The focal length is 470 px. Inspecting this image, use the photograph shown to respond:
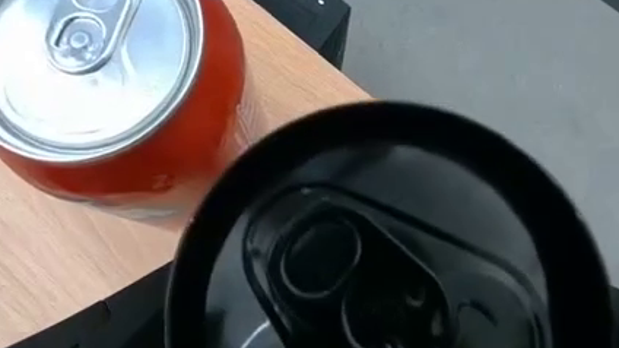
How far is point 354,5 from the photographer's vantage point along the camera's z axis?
1.371m

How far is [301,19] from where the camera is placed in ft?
2.700

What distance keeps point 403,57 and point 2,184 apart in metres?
1.234

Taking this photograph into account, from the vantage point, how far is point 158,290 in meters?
0.080

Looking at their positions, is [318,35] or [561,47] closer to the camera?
[318,35]

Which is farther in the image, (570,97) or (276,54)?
(570,97)

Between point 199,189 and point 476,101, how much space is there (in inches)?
51.09

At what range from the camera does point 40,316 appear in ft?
0.681

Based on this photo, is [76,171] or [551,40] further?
[551,40]

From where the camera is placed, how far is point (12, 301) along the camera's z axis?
0.209 meters

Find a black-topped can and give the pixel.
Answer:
(384, 269)

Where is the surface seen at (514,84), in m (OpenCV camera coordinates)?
(0.574, -0.251, 1.318)

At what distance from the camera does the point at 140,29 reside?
0.343 ft

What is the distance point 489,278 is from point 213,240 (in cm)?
5.1

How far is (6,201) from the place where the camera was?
0.717 ft

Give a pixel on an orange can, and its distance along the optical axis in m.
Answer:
(101, 57), 0.102 m

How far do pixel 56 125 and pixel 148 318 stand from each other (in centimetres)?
5.2

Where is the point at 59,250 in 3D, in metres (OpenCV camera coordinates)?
(-0.113, 0.035, 0.214)

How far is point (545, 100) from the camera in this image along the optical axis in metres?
1.307
